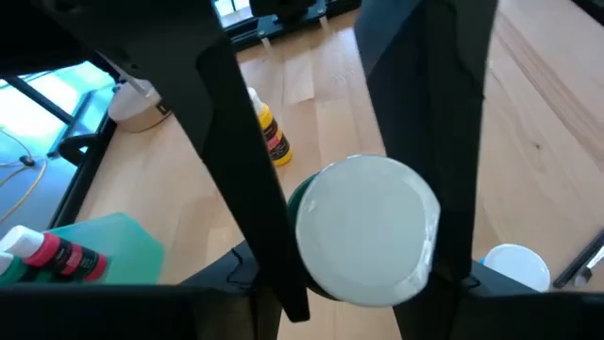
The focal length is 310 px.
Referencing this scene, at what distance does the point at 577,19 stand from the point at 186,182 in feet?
1.753

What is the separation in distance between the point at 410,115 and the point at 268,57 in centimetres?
53.4

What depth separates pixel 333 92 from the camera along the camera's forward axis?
43.5 centimetres

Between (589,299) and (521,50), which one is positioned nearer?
(589,299)

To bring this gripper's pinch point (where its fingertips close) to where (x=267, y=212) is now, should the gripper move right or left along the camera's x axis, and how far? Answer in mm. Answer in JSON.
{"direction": "left", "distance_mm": 18}

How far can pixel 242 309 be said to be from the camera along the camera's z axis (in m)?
0.051

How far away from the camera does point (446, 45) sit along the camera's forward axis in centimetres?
5.7

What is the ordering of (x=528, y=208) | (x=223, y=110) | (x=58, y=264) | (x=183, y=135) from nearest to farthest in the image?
(x=223, y=110), (x=528, y=208), (x=58, y=264), (x=183, y=135)

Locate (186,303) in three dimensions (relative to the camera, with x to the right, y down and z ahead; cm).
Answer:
(-1.4, 1.5, 3.5)

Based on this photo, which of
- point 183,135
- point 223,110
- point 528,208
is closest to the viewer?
point 223,110

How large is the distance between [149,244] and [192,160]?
0.493 ft

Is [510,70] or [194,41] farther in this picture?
[510,70]

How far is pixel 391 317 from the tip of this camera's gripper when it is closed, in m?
0.177

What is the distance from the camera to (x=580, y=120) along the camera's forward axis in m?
0.287

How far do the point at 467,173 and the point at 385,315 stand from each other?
22.1cm

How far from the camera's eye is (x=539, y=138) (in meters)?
0.290

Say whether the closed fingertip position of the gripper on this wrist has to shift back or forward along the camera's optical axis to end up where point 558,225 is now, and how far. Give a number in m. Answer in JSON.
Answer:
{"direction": "forward", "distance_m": 0.133}

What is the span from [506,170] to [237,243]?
0.922ft

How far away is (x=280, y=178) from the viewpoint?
1.222ft

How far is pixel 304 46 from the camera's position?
535mm

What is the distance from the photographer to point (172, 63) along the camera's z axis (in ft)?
0.173

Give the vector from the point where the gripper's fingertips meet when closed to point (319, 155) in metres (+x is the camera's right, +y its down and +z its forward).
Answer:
(0.008, -0.041, 0.265)

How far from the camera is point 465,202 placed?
0.207ft

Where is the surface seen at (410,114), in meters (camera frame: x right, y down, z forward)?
(0.023, -0.013, 0.067)

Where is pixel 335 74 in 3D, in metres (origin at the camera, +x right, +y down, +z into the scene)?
(0.046, -0.148, 0.458)

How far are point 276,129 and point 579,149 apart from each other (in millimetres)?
291

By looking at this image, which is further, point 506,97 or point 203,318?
point 506,97
